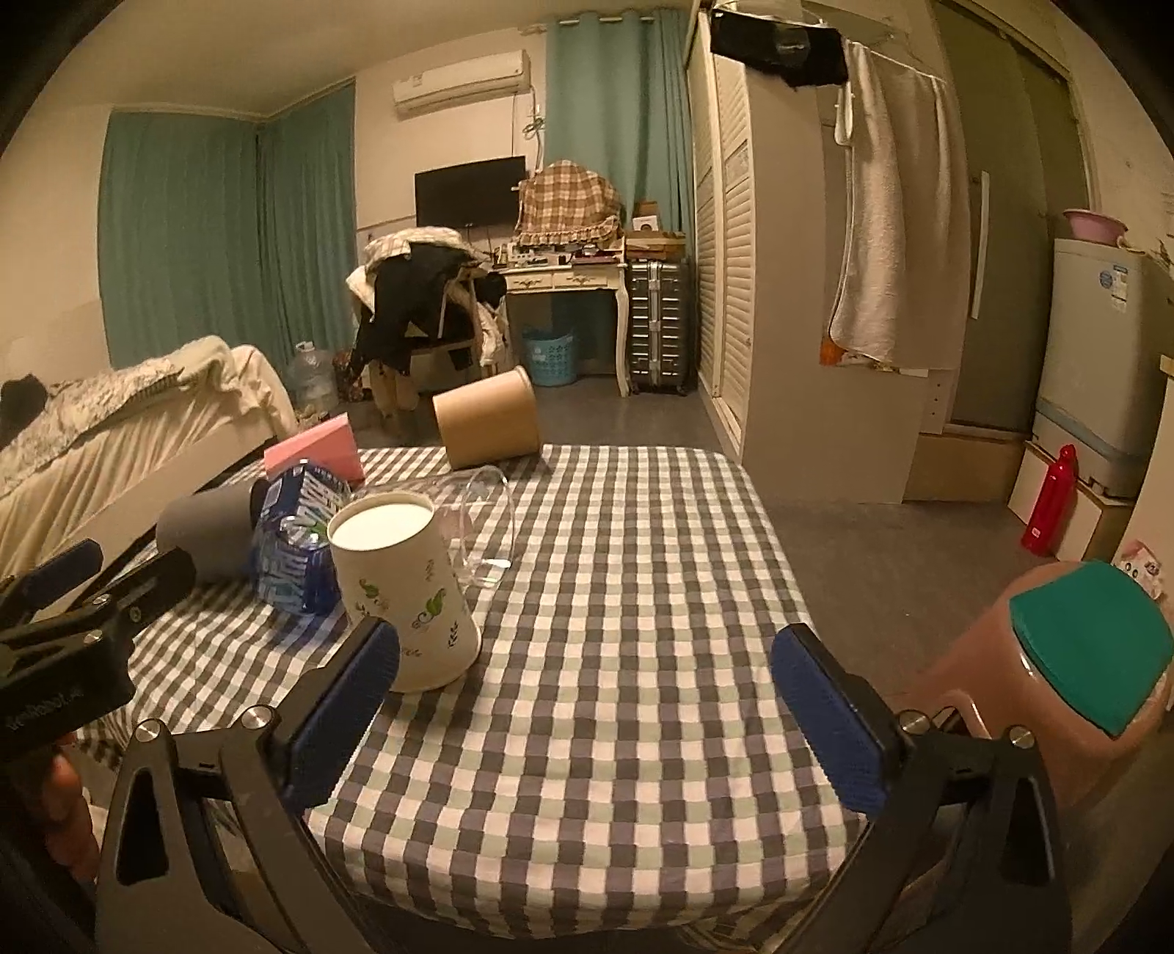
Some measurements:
If a crop mistakenly cut the white paper cup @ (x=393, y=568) out of the photo, which half was removed, left or right?

Left

Measuring x from the photo's centre, increasing to the left, is the white paper cup's horizontal error positive or negative?

Positive

